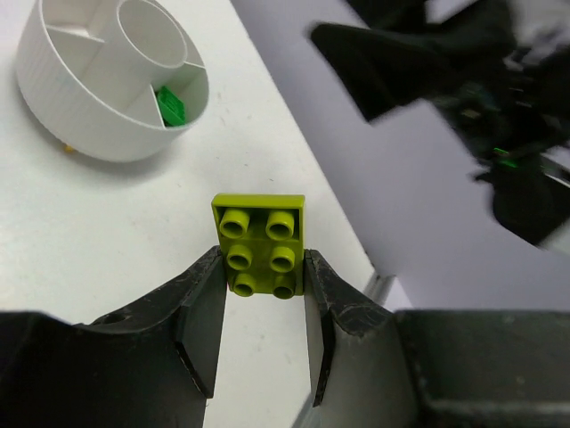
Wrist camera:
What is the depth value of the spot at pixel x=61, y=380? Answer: 4 cm
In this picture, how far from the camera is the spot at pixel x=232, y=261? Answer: 14 cm
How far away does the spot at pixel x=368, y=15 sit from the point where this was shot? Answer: 30 cm
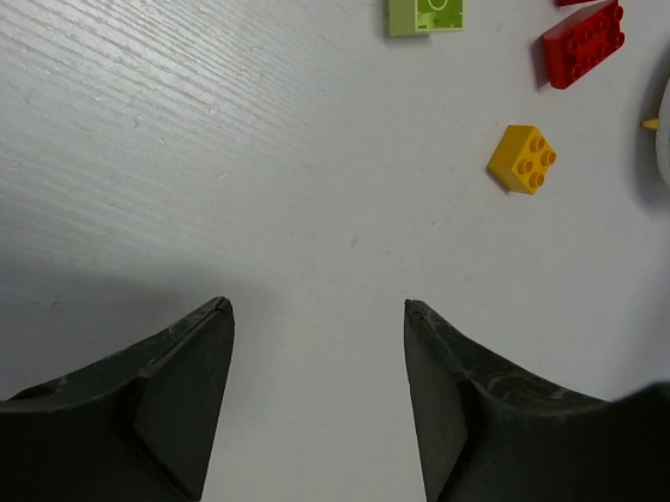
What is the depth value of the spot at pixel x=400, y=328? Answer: 29 cm
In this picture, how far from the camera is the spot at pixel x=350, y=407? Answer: 29 cm
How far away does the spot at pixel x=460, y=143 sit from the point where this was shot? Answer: 28 cm
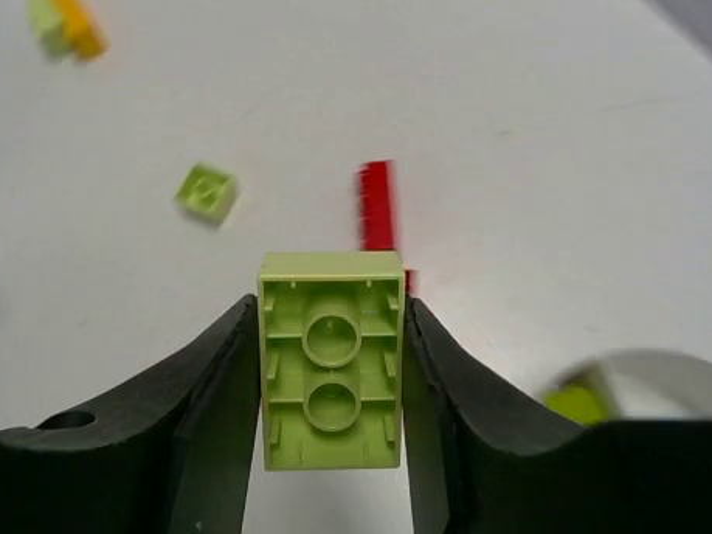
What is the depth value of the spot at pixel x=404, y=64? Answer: 48 cm
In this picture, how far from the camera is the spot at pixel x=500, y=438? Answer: 7 cm
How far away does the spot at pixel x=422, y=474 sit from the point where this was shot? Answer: 10 cm
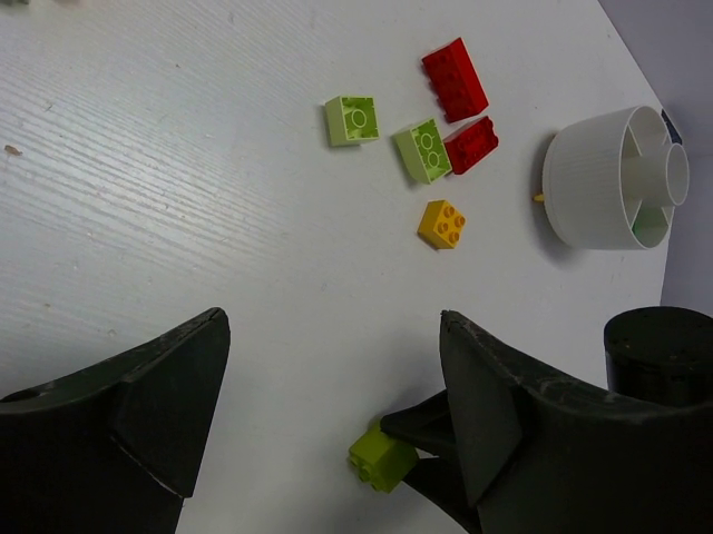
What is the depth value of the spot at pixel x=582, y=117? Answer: 55 cm
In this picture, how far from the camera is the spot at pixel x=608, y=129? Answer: 42 cm
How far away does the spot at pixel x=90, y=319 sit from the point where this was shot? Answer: 24 cm
